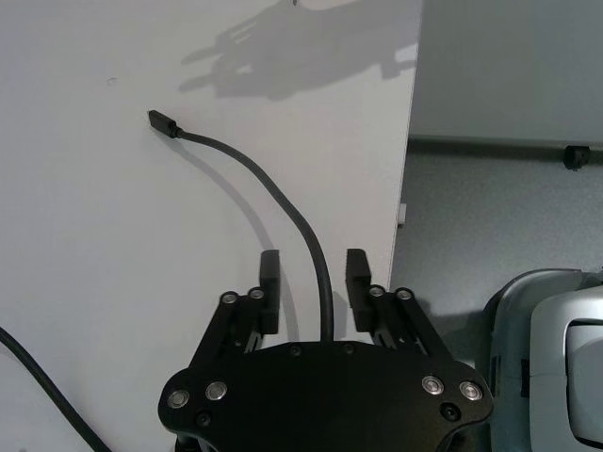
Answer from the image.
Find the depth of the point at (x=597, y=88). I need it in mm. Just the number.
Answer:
801
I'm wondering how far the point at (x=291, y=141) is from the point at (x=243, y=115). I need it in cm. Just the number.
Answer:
4.4
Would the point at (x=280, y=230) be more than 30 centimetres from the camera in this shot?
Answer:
No
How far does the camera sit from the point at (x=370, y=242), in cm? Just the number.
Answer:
20.4
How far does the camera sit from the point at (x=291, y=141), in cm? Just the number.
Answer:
24.0
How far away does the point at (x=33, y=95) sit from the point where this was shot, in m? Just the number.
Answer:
0.321
